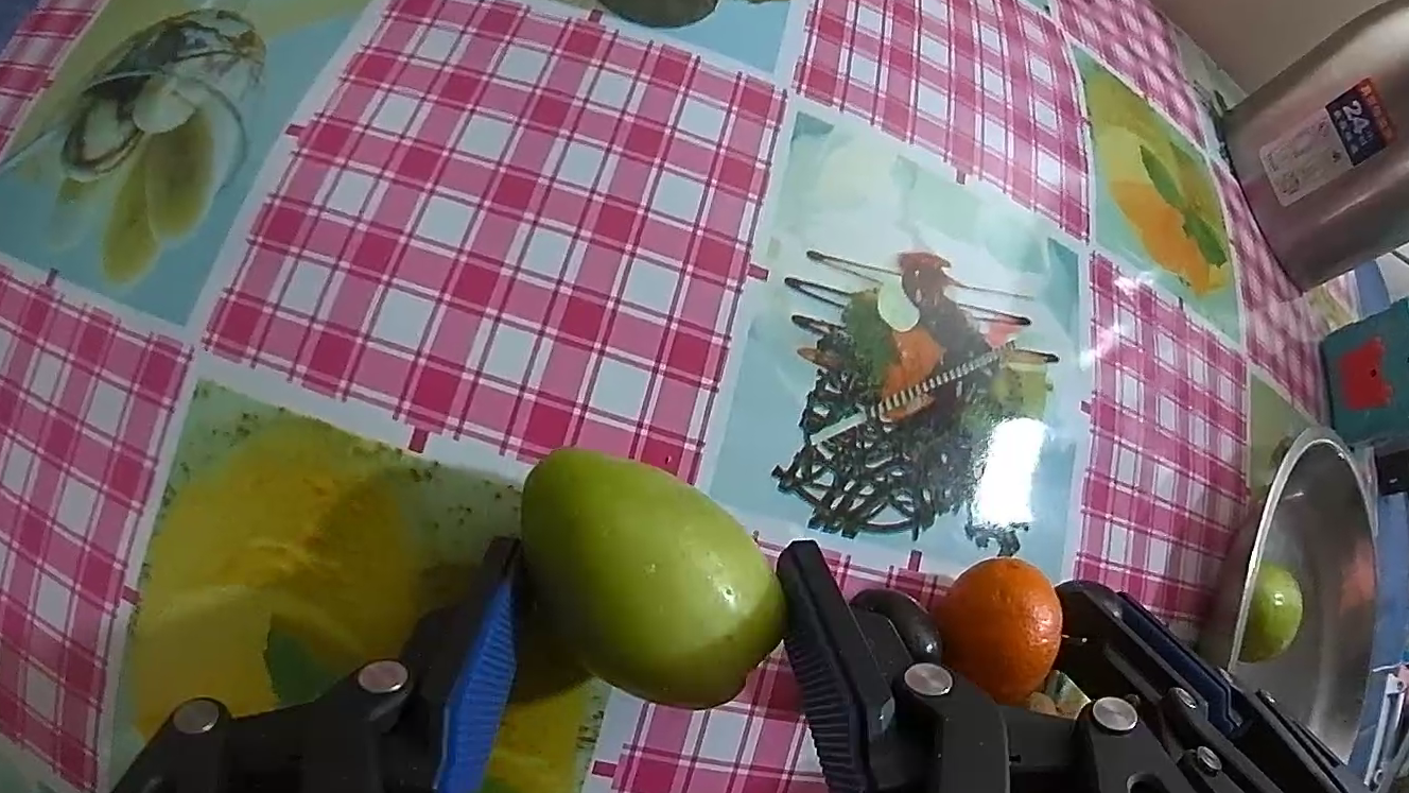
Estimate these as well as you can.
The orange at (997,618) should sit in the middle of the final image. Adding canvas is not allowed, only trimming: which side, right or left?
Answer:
left
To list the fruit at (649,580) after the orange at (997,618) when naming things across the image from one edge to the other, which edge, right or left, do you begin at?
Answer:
right
